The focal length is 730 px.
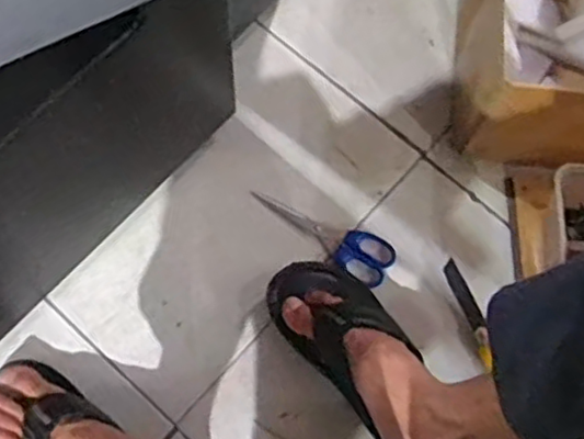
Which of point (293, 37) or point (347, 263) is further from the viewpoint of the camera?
point (293, 37)

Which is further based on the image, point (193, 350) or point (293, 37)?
point (293, 37)

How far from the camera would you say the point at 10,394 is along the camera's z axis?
2.250 ft

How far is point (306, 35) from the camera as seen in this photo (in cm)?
87.5

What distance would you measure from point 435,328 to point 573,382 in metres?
0.30

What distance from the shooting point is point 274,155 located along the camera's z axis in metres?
0.82

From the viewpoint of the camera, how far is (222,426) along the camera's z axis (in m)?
0.73

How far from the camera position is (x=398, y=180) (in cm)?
81.8

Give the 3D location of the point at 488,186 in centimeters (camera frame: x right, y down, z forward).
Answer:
(21.9, -3.8, 82.3)

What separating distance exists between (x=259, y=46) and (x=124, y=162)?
0.714ft

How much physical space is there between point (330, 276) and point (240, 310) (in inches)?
3.95

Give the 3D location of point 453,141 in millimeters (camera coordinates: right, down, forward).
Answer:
(184, -90, 842)

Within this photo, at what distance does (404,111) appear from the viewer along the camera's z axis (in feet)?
2.78

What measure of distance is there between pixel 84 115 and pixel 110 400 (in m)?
0.29

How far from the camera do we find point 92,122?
0.77 m

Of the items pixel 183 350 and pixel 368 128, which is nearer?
pixel 183 350

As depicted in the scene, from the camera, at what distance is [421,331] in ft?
2.50

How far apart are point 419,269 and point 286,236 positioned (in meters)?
0.15

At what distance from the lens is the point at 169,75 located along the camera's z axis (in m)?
0.79

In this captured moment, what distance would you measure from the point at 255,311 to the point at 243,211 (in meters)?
0.11

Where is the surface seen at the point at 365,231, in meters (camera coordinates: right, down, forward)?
(0.079, 0.012, 0.793)
